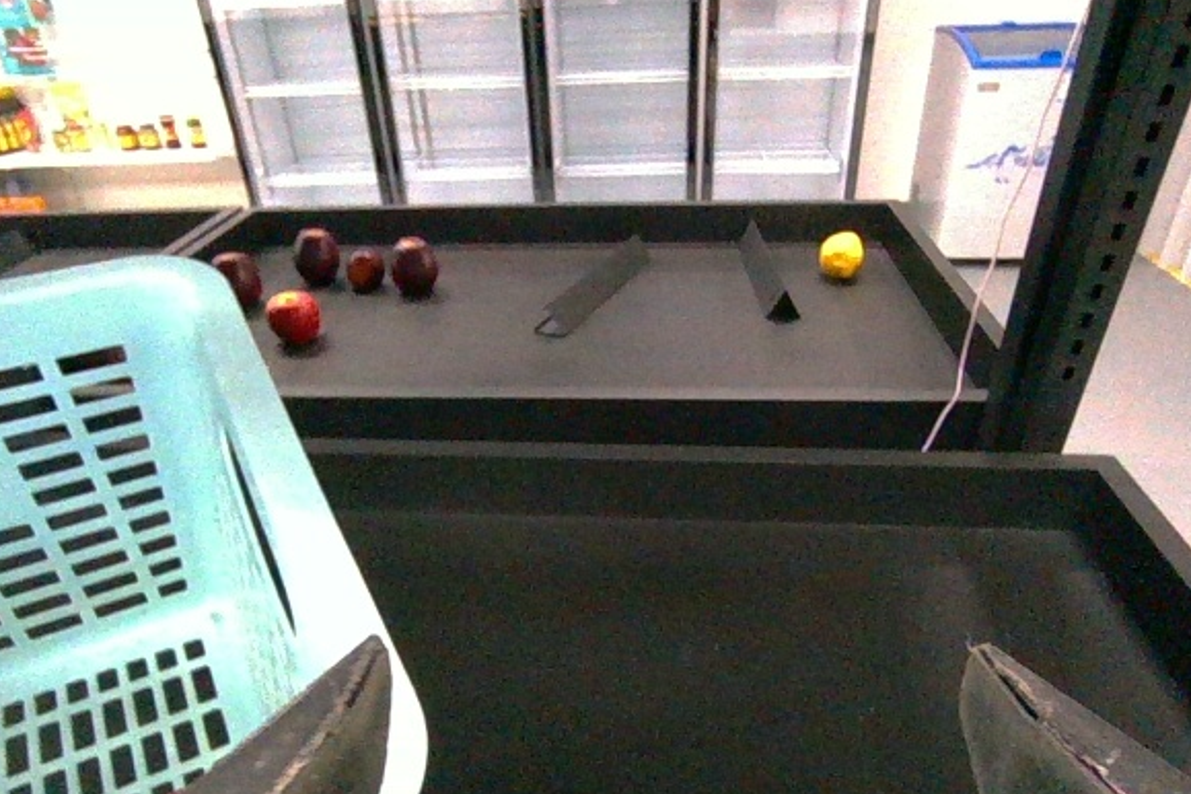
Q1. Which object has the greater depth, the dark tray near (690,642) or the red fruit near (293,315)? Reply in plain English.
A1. That would be the red fruit.

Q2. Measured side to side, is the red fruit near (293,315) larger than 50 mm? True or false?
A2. True.

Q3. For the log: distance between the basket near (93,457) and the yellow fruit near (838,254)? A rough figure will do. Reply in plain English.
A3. I'd say 1125 mm.

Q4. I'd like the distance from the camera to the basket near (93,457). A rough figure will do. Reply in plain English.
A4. I'd say 369 mm.

